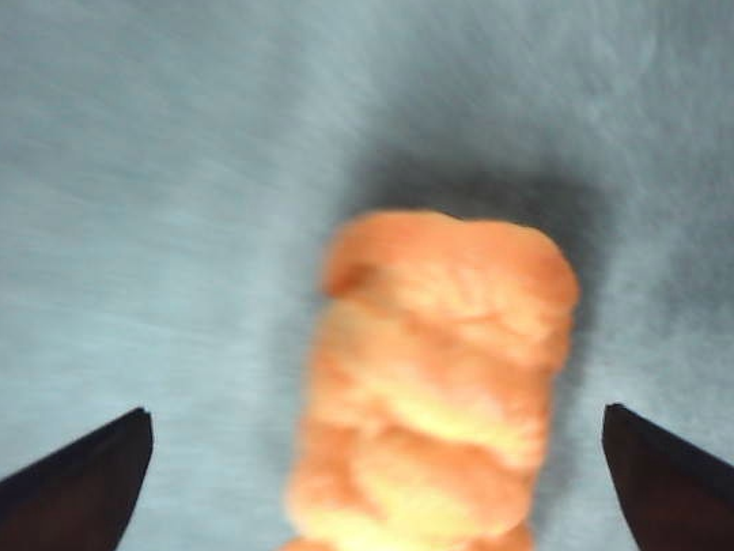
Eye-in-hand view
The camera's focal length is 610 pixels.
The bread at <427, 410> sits 12.3 centimetres from the camera.
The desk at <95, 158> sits 18.6 centimetres from the camera.
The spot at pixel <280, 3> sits 16.7 centimetres from the camera.
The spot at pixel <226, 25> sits 17.1 centimetres from the camera.
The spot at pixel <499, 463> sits 12.5 centimetres from the camera.
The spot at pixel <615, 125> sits 14.8 centimetres from the camera.
